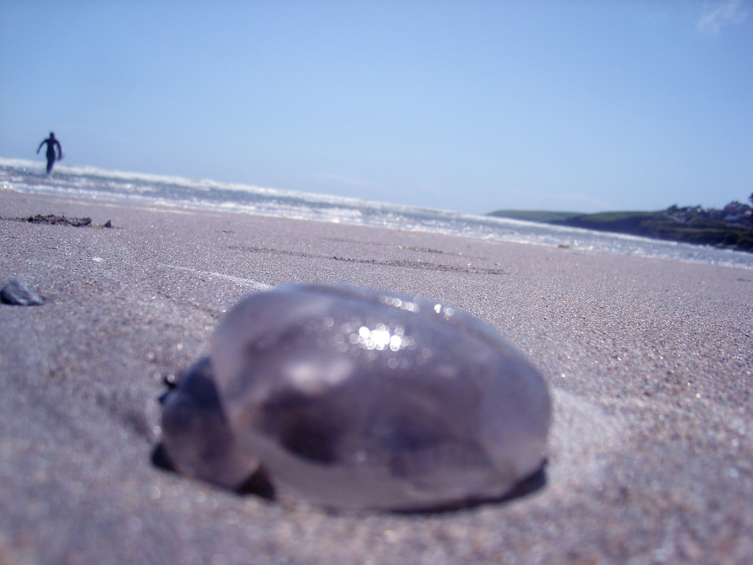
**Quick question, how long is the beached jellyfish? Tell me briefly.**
It measures roughly 3.3 inches.

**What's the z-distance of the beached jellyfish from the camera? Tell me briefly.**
Its depth is about 6.3 inches.

